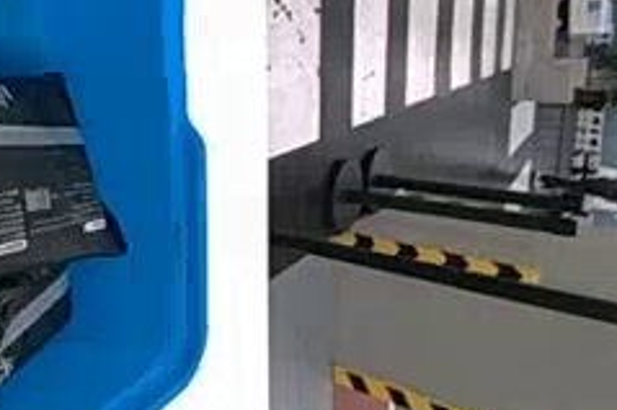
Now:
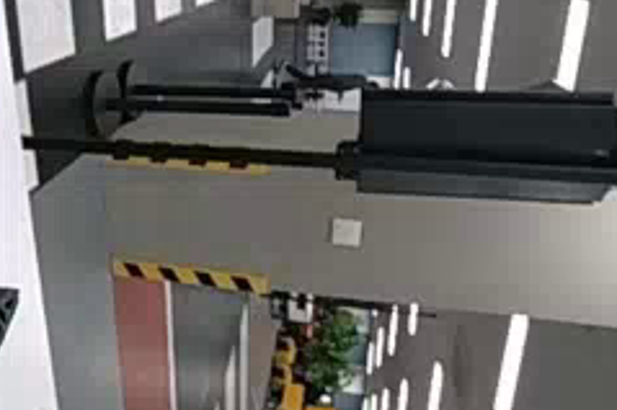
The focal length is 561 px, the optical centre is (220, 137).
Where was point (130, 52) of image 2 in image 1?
[376, 140]
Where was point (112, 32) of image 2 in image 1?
[359, 117]
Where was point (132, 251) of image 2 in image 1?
[361, 364]
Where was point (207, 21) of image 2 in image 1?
[461, 107]
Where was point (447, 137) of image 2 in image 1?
out of view
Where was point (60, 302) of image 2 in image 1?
[275, 409]
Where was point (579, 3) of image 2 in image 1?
out of view
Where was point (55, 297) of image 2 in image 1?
[271, 402]
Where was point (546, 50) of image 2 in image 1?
out of view
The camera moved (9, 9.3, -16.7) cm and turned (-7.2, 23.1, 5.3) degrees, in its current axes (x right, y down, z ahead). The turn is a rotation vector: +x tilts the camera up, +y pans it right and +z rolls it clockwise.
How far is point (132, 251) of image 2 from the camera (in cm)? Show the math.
Same point in image 1: (361, 364)
Lens distortion: small
Without the rotation = (361, 364) rotated by (7.2, -23.1, -5.3) degrees = (146, 278)
Parallax in y = 278 - 251 = 27 px
Pixels from centre = 278 - 137 = 141 px
Depth = (focal length · move down - pixels from centre · move ahead) / parallax = (561 · 9.3 - 141 · (-16.7)) / 27 = (5217.3 - (-2354.7)) / 27 = 7572 / 27 = 280.4 cm
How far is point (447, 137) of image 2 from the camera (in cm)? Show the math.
Same point in image 1: out of view, so can't triangulate
Depth by eye ≈ 162.1 cm
